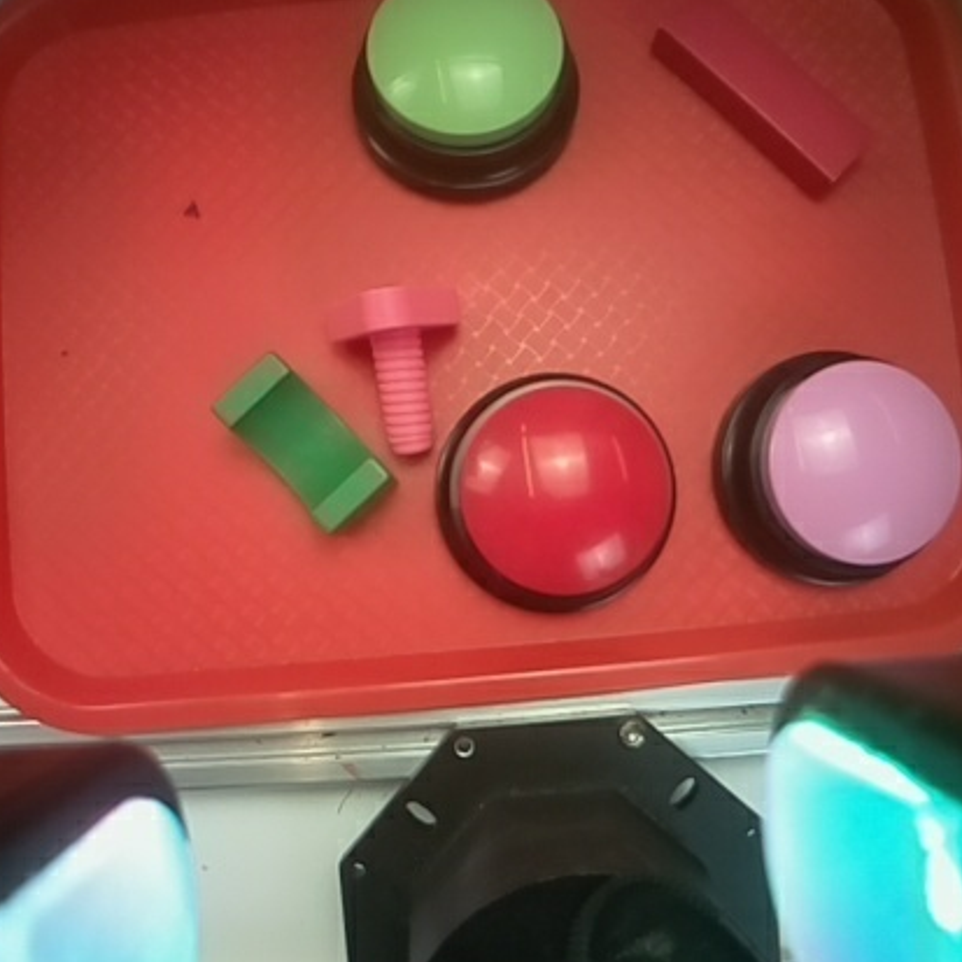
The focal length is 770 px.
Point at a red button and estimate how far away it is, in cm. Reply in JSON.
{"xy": [560, 492], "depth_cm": 26.0}
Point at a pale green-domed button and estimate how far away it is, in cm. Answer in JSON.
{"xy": [467, 73], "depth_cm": 27.2}
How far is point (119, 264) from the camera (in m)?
0.305
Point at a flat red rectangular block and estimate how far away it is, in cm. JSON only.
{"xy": [758, 96], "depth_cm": 29.5}
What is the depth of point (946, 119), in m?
0.297
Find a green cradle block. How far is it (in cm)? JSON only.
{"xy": [308, 439], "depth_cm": 28.6}
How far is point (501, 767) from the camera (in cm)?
27.7
